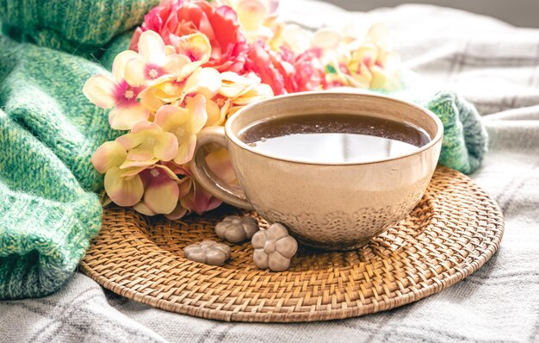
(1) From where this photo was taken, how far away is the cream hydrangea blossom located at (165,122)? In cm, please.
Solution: 68.7 cm
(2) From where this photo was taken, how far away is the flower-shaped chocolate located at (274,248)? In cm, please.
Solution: 64.6 cm
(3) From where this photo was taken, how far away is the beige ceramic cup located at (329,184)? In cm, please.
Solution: 61.3 cm
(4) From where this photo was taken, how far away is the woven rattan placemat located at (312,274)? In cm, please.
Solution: 63.1 cm
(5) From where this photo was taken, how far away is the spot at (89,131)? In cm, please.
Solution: 71.6 cm
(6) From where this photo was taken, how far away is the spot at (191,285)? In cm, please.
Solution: 62.4 cm
